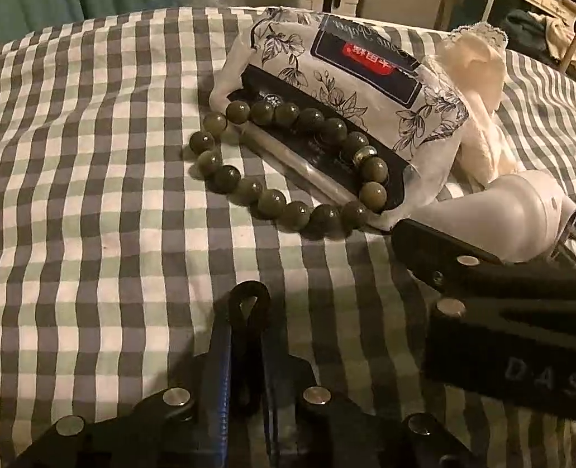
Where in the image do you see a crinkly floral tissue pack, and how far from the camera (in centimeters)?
(344,85), 13.1 centimeters

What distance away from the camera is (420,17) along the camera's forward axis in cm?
122.5

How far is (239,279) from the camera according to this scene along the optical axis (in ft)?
0.411

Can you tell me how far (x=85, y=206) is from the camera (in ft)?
0.429

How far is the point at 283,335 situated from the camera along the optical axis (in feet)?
0.386

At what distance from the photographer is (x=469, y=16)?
1.278m

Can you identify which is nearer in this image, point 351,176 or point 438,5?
point 351,176

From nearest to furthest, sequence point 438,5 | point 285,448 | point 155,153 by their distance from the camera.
point 285,448 < point 155,153 < point 438,5

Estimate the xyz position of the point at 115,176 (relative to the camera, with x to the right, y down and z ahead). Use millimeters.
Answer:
(-78, -27, 140)

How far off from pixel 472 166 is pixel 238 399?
0.472 ft

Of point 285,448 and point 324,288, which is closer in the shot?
point 285,448

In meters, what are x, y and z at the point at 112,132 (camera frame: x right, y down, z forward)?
(-0.088, -0.053, 0.151)

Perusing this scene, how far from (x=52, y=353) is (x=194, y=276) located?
6.5 cm

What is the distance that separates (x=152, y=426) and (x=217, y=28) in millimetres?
210

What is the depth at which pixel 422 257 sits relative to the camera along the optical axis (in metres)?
0.106

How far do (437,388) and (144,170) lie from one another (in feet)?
0.505

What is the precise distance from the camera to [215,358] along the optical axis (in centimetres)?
9.0

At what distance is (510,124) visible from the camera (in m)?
0.192

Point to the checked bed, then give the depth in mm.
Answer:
(60, 174), 136 mm
